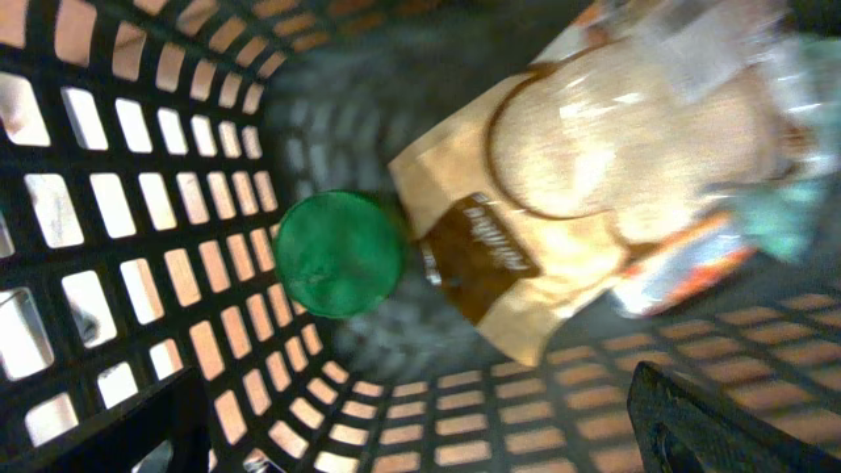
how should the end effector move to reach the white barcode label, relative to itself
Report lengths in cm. right: 13.0, up: 7.1, forward: 15.9
